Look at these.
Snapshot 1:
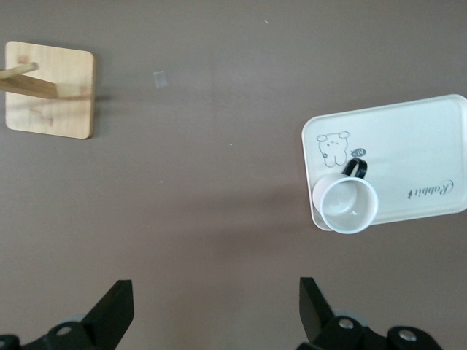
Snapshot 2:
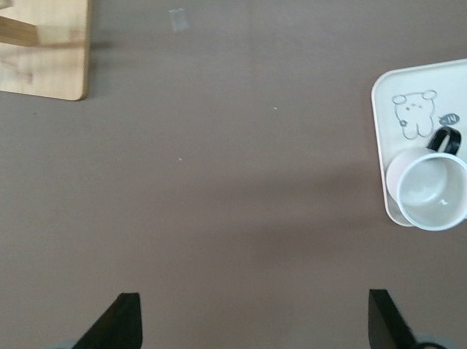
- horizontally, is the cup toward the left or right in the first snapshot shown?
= right
